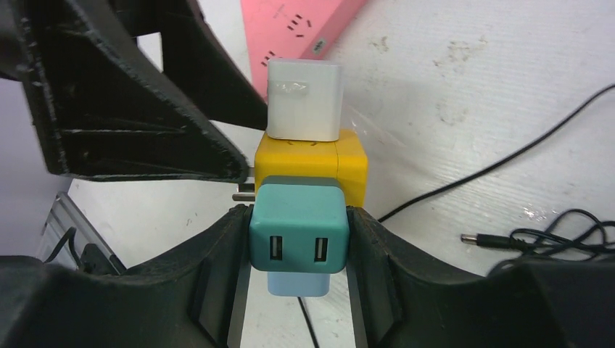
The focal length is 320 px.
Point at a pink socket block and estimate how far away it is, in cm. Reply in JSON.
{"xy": [293, 27], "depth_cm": 29.6}
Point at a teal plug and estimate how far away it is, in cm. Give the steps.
Pixel: (299, 230)
Edge pixels: (250, 223), (348, 226)
Size in the image = sqrt((348 - 250)**2 + (226 - 223)**2) = 98 px
Physical size ~ 3.8 cm
Distance = focal length * physical size / size in the image = 320 * 3.8 / 98 = 12.4 cm
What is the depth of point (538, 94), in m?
0.203
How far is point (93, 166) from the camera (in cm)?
14.3
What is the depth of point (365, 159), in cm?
16.1
